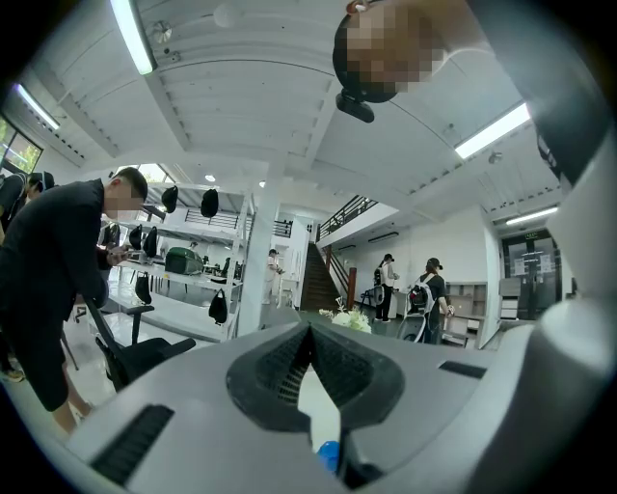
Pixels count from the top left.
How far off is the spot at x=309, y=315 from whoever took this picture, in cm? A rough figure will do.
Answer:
~322 centimetres
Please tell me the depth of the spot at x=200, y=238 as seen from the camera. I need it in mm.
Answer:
~1551 millimetres
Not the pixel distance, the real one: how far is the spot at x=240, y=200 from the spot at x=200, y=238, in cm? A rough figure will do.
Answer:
~76 centimetres
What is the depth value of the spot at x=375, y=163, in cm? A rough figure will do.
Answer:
~182 centimetres
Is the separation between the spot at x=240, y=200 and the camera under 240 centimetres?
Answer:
Yes
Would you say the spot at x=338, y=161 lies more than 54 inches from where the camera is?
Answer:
Yes
